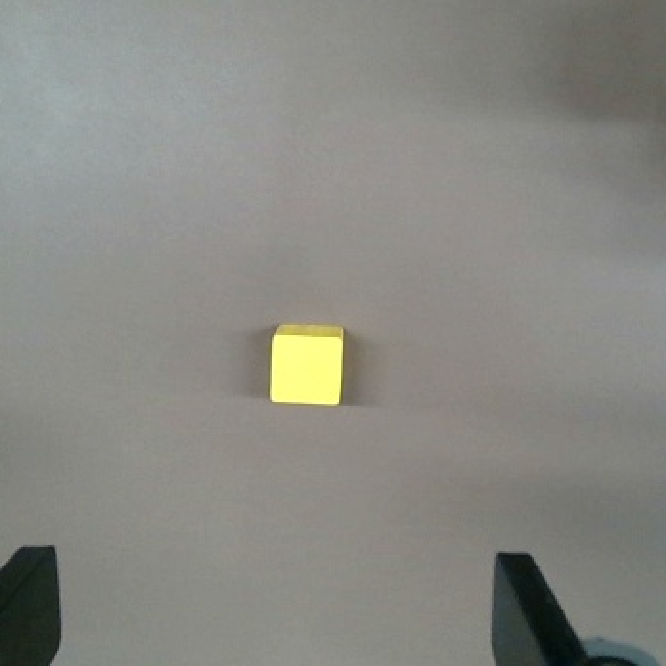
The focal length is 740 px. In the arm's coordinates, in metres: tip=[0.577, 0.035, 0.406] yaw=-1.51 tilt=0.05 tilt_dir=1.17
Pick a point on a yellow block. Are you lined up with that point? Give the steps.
Yellow block: at (309, 351)
Spot straight below the gripper: (336, 338)
Gap right in the image ≈ -0.019 m
Gap up in the image ≈ -0.009 m
Image right, in the arm's axes = (cos(yaw), sin(yaw)) = (cos(-1.51), sin(-1.51)) = (0.061, -0.998)
Image up, in the arm's axes = (-sin(yaw), cos(yaw)) = (0.998, 0.061)
Move = gap right * image right + gap up * image up = -0.019 * (0.061, -0.998) + (-0.009) * (0.998, 0.061) = (-0.010, 0.018) m
Goal = tip + move = (0.577, 0.035) + (-0.010, 0.018) = (0.567, 0.053) m
Length of the move = sqrt((-0.010)^2 + 0.018^2) = 0.021 m
Lined up (within 0.02 m)? 0.021 >= 0.02, so no
